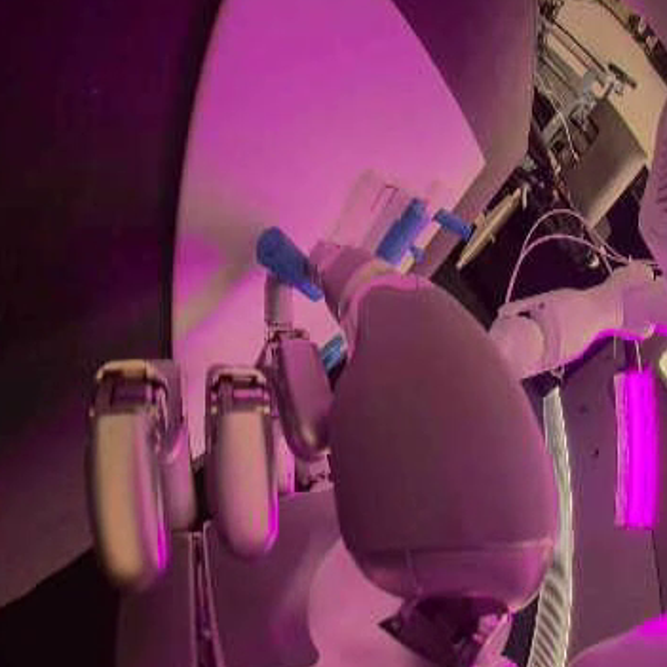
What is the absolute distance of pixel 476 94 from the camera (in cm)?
16.2

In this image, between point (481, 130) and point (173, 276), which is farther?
point (481, 130)

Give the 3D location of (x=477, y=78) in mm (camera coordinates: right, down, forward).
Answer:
(115, -163, 148)

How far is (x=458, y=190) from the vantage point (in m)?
0.315

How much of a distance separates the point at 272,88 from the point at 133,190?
56mm

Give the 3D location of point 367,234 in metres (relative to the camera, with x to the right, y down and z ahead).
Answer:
(0.025, -0.058, 0.181)

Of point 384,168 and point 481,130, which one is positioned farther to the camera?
point 481,130

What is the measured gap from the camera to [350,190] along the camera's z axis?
0.498 feet

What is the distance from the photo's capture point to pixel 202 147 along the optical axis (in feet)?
0.239

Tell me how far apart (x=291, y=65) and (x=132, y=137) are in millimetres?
57

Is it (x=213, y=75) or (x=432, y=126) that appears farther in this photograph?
(x=432, y=126)

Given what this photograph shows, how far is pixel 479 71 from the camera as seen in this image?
0.468 ft

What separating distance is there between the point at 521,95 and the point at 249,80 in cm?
36.9

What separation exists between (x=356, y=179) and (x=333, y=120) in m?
0.046

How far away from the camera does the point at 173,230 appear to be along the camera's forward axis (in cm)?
8.9

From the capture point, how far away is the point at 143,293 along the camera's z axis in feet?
0.315

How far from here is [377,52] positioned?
8.8cm

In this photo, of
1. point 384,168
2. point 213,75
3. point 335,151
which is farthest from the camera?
point 384,168

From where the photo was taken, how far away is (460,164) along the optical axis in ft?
0.818

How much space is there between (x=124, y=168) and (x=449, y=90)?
0.192 m

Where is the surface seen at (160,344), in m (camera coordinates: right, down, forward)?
(-0.095, 0.005, 0.124)

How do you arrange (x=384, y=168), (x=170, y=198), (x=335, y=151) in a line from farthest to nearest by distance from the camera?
(x=384, y=168)
(x=335, y=151)
(x=170, y=198)

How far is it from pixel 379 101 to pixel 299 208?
0.062m
